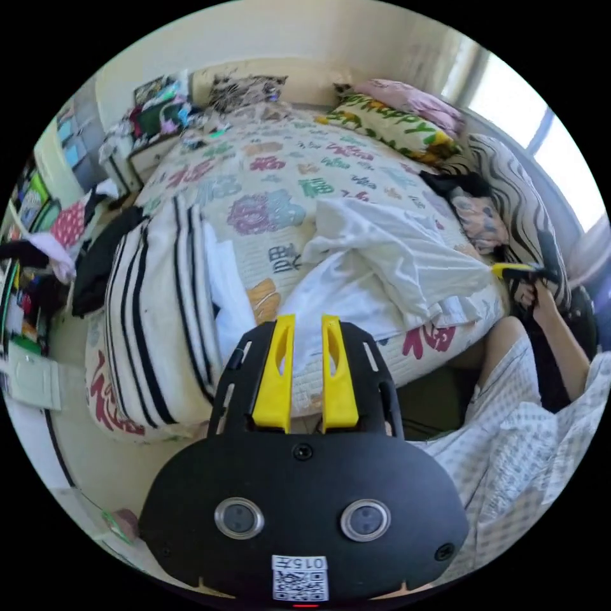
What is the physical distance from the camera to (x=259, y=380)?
0.075m

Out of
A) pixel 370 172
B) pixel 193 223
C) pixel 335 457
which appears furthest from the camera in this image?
pixel 370 172

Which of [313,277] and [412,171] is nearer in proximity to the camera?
[313,277]

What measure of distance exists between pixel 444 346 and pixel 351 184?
0.553m

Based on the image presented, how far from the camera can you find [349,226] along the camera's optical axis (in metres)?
0.343

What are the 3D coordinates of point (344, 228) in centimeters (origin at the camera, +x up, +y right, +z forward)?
(17.6, 7.3, 34.6)

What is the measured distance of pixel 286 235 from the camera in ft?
1.304

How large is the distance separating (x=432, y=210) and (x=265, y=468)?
0.816 m

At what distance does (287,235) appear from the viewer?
1.307ft

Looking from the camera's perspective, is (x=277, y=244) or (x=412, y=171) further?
(x=412, y=171)

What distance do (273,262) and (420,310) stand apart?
0.333 metres

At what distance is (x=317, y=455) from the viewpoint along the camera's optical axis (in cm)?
4.4

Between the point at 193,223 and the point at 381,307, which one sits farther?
the point at 381,307

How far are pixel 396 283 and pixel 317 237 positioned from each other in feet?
0.644

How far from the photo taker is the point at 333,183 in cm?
48.3

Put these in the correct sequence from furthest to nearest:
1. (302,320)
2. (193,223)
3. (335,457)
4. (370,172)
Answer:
(370,172)
(302,320)
(193,223)
(335,457)

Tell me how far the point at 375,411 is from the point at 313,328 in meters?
0.257

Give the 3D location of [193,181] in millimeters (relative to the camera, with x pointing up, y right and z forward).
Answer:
(492, -437, 475)

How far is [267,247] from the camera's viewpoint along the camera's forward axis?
1.257 feet

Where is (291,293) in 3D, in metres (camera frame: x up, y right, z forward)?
(0.038, -0.036, 0.351)

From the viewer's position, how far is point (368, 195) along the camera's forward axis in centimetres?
47.8

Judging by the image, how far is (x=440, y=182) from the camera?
58.3 centimetres

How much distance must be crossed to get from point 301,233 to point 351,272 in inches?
6.08
